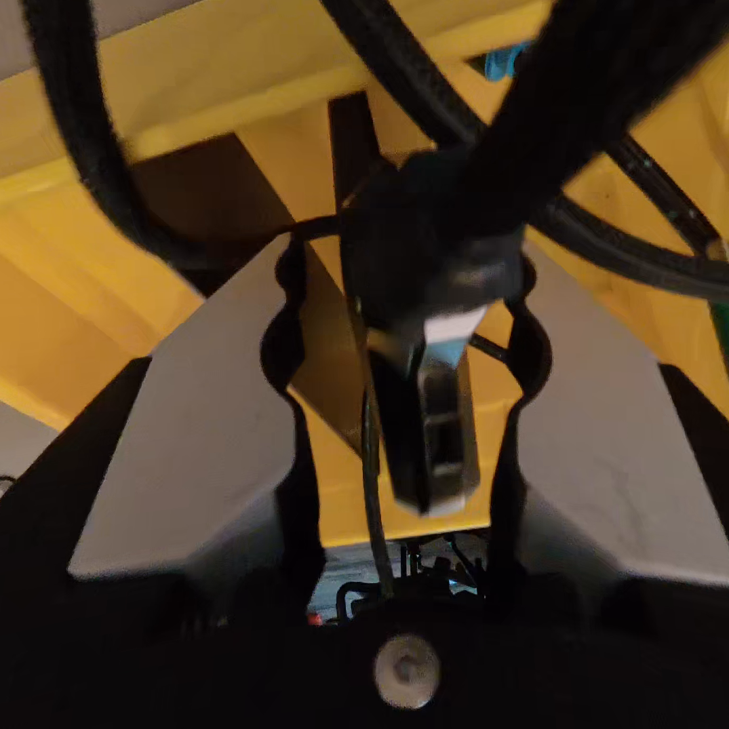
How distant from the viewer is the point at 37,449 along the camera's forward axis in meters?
0.430

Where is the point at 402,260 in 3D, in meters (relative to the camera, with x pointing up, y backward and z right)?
(0.016, -0.078, 0.006)

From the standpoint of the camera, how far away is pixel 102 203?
8.7 centimetres

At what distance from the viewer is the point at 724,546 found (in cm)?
6.4

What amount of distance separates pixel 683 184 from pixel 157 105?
0.129 m

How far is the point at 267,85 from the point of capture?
8.0 centimetres

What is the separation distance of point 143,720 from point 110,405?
0.152 feet

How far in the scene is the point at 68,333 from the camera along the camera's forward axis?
0.279m

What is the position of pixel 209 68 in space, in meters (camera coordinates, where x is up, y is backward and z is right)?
(0.056, -0.098, -0.029)

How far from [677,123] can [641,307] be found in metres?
0.109

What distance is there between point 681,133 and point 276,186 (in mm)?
145

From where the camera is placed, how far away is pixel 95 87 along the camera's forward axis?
0.071m

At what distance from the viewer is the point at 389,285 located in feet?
0.269

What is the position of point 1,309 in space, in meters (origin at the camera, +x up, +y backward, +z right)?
(0.028, -0.250, -0.157)

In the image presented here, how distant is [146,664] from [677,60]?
6.6 cm

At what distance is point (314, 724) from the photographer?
0.051 meters

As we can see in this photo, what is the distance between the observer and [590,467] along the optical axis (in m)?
0.074
